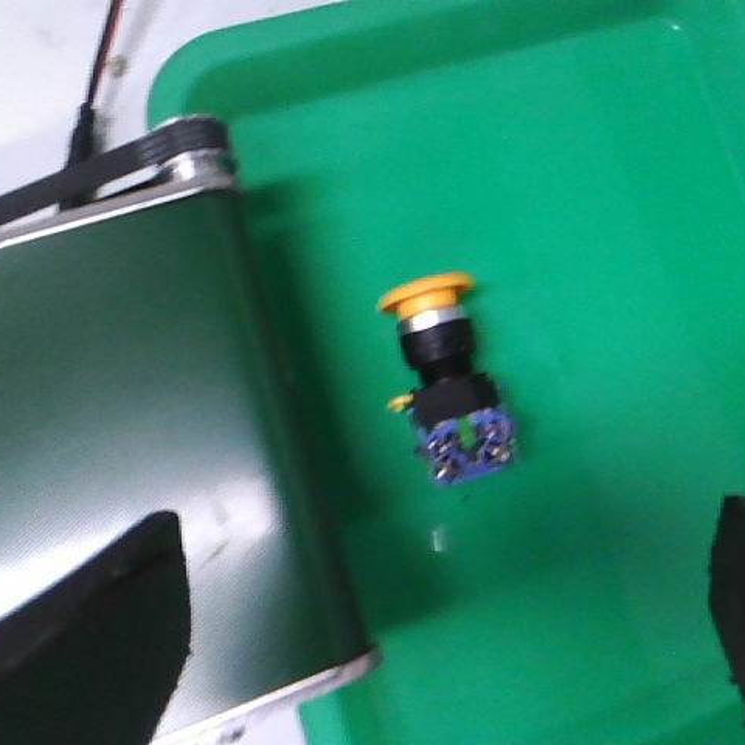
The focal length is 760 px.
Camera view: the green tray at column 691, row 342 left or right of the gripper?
right

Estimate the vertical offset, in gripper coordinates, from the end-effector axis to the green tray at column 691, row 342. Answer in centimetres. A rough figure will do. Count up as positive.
-4

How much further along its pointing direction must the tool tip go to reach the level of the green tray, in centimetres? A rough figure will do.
22

